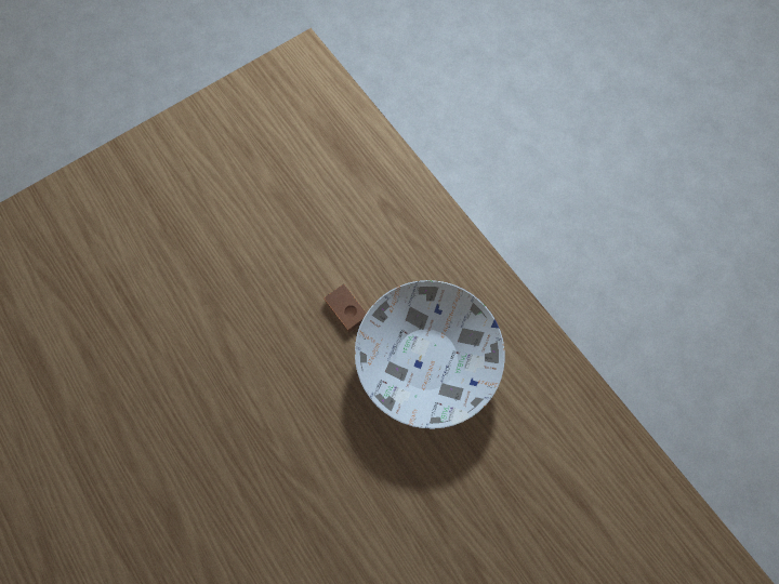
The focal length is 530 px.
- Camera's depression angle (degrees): 73
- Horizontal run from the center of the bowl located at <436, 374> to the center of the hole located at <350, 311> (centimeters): 14.1
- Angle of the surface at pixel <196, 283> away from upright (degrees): 90
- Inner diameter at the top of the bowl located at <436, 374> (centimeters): 21.5
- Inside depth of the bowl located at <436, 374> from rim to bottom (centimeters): 6.2
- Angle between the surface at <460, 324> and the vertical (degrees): 45
